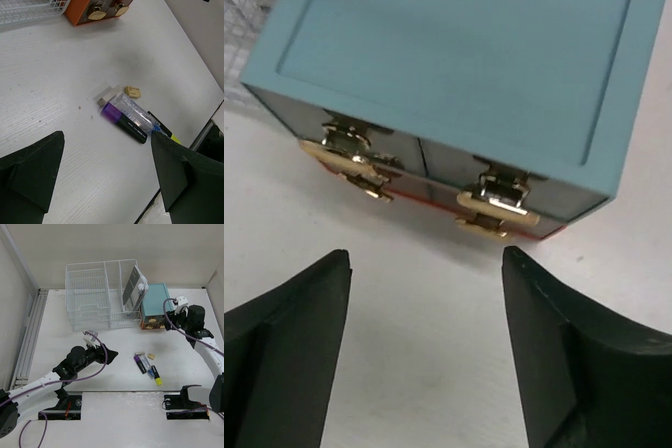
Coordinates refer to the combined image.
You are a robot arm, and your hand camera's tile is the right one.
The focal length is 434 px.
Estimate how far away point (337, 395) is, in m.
0.289
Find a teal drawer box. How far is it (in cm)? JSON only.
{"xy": [472, 45], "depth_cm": 18.1}
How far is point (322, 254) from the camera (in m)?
0.311
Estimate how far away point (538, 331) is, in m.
0.095
